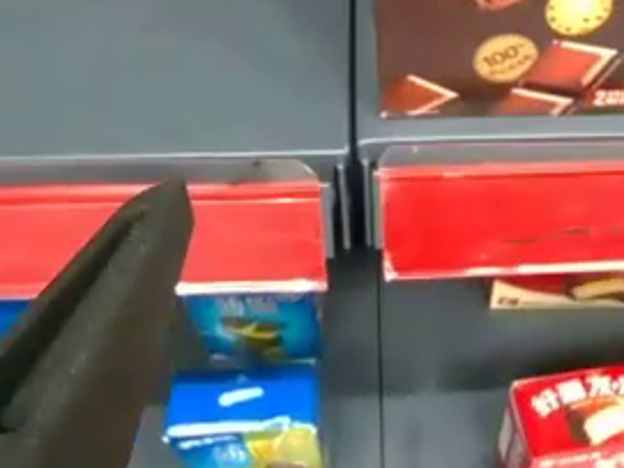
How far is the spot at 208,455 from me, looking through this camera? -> 51.5 cm
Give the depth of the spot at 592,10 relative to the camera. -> 21.1 cm
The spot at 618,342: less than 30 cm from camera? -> no
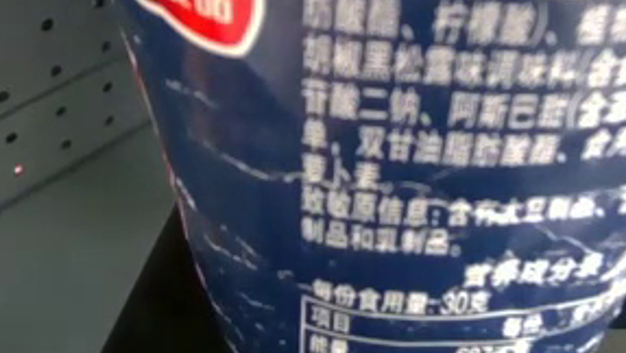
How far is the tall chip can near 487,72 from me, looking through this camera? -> 4.0 cm
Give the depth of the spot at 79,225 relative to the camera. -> 33.4 cm
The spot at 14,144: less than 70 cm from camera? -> yes
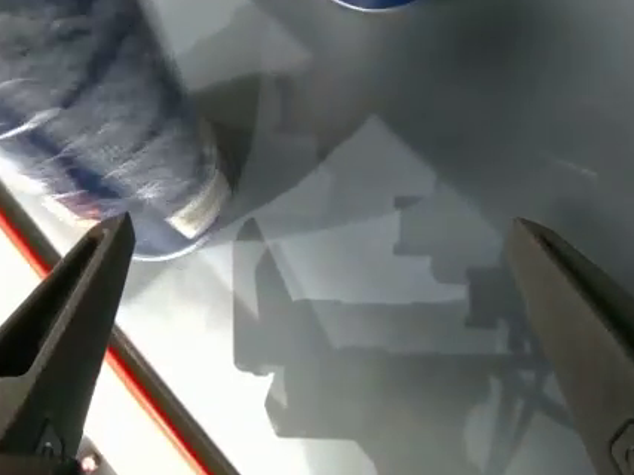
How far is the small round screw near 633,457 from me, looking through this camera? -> 8.1 cm
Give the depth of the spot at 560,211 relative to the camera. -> 21.3 cm
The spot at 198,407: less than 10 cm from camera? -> no
